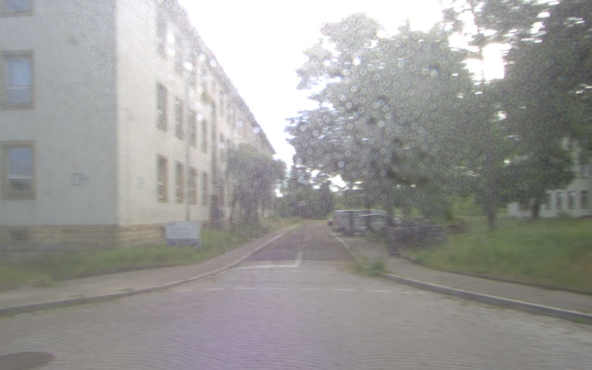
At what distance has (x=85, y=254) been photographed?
1579cm

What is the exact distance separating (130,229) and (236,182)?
20752 mm

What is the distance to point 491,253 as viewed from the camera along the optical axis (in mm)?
13105

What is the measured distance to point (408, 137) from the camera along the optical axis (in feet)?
82.2

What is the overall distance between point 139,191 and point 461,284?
562 inches

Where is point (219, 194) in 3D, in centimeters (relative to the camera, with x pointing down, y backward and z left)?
(73, -3665, 610)

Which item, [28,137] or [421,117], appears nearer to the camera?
[28,137]

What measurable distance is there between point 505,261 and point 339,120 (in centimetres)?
1701

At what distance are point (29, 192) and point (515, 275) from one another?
56.8ft

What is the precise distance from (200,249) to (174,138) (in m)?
9.86

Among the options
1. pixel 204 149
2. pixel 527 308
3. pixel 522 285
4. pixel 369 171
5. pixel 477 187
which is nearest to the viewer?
pixel 527 308

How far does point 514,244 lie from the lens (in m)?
14.1

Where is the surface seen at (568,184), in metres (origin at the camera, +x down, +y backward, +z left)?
(0.09, -53.13, -29.19)

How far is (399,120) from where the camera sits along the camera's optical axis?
77.6 ft

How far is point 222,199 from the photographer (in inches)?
1512

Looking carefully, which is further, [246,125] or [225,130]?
[246,125]

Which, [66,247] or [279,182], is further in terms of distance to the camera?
[279,182]

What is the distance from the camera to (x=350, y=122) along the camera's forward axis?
23966 millimetres

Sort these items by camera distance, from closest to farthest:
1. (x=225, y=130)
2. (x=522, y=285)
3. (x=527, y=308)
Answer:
(x=527, y=308)
(x=522, y=285)
(x=225, y=130)

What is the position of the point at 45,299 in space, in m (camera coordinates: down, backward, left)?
(2.01, -8.19, 4.61)

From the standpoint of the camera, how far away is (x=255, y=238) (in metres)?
29.0

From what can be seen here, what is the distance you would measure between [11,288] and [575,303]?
1051cm

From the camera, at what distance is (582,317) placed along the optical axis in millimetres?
7353
